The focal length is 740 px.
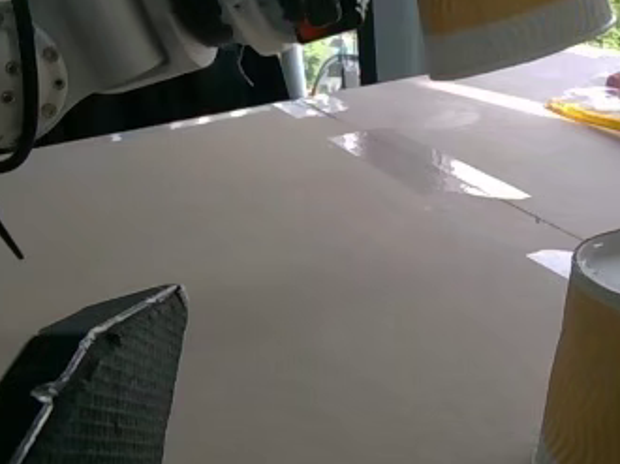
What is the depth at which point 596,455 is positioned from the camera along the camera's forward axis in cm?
23.0

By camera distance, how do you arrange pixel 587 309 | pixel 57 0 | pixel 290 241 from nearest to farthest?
pixel 587 309 → pixel 57 0 → pixel 290 241

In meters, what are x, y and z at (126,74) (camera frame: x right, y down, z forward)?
(-0.074, -0.065, 0.315)

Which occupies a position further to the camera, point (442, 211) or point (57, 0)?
point (442, 211)

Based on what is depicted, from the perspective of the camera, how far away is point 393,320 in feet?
1.21

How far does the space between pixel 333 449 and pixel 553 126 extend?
421 mm

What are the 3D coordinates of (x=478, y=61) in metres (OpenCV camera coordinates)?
(0.067, -0.068, 0.294)

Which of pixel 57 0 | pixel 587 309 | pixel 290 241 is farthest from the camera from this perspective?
pixel 290 241

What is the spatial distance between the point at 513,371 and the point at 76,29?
0.752 feet

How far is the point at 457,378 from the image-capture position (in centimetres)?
32.0

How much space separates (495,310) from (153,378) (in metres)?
0.30

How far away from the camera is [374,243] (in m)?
0.46

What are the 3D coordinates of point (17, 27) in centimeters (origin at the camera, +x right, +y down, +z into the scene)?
(-11.1, -7.9, 29.8)

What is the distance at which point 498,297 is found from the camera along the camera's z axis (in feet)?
1.24

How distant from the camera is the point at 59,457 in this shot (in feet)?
0.23

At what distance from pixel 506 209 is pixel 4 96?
303 mm

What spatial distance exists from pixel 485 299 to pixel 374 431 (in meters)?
0.11

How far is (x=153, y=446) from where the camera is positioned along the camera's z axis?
0.09 meters

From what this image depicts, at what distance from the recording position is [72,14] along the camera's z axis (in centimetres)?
30.3

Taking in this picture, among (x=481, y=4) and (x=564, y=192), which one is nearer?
(x=481, y=4)

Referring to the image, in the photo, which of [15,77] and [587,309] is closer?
[587,309]

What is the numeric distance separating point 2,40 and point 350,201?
267 mm

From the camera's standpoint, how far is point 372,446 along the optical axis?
0.953ft
